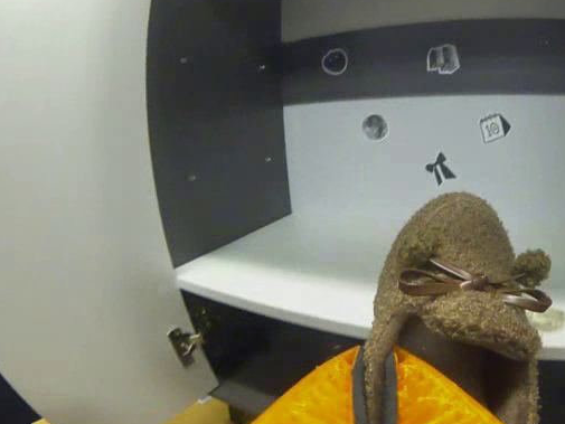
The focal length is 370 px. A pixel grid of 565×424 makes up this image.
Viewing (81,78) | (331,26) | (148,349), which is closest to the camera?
(81,78)

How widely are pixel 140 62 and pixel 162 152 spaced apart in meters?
0.116

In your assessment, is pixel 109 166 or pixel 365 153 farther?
pixel 365 153

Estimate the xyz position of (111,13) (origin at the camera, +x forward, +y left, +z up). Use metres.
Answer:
(0.286, 0.196, 0.220)

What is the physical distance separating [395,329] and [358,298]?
6.83 inches

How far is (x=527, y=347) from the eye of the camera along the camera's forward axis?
110mm

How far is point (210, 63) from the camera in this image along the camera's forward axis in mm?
418

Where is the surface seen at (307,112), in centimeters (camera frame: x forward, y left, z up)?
(53.5, -3.3, 17.3)

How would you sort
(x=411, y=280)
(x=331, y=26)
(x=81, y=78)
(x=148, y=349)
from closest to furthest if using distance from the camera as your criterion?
1. (x=411, y=280)
2. (x=81, y=78)
3. (x=148, y=349)
4. (x=331, y=26)

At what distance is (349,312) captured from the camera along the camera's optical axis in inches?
11.02

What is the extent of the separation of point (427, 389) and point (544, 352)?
0.157 m

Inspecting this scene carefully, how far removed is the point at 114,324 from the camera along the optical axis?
0.334 meters

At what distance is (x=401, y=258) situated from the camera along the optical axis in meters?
0.149

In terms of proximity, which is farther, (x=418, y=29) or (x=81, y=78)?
(x=418, y=29)

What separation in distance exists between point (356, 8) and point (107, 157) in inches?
15.77

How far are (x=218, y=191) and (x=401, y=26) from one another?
0.351m

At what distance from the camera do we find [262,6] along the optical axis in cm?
47.0

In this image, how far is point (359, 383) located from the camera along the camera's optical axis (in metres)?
0.109

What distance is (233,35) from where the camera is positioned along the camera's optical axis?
438 millimetres

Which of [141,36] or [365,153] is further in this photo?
[365,153]

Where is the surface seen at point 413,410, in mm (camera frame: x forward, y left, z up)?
(89, -35, -69)

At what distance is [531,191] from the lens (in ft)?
1.243

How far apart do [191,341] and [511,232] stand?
1.428ft
